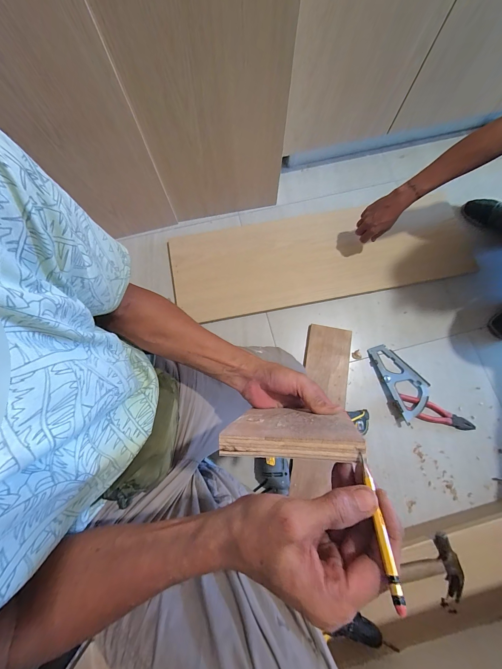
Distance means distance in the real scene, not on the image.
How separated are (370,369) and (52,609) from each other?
785 millimetres

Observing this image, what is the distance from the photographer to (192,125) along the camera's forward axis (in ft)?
2.099

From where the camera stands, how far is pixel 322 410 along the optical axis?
0.346 meters

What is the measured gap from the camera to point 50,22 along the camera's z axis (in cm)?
42.2

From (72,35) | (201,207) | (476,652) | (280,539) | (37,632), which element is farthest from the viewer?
(201,207)

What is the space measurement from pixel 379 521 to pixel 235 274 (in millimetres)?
758

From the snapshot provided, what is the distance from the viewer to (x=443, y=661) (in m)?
0.505

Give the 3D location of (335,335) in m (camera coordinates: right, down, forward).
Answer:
(0.261, 0.003, 0.796)

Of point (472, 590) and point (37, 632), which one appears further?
point (472, 590)

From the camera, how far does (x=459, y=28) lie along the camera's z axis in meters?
0.640

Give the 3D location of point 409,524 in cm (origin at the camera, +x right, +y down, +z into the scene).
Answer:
(42.1, 50.4, 68.5)

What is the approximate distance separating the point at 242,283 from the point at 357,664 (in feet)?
3.038

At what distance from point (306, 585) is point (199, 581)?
0.756 ft

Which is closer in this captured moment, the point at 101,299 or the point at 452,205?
the point at 101,299

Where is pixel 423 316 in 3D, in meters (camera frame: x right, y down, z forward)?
(0.543, -0.056, 0.817)

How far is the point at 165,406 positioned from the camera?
0.397 metres

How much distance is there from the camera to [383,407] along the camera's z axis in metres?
0.757

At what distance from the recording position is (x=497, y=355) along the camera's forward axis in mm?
788

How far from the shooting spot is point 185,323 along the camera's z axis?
0.408 m

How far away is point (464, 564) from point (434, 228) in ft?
3.053

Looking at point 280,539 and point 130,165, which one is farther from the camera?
point 130,165

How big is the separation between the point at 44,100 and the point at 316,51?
0.585m

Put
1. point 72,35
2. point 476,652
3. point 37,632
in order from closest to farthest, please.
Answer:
1. point 37,632
2. point 72,35
3. point 476,652
